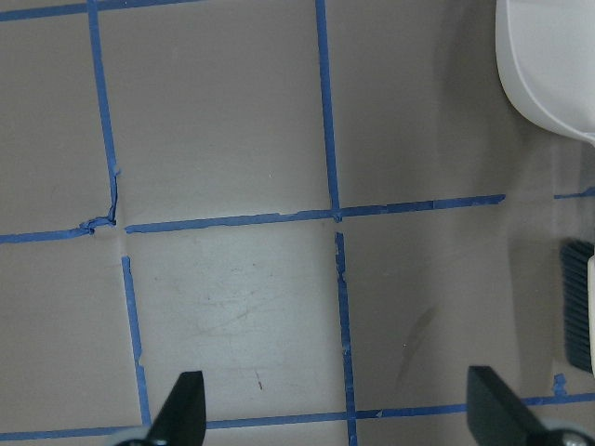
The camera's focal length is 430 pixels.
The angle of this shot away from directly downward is 7°.
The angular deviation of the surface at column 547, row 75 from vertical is 90°.
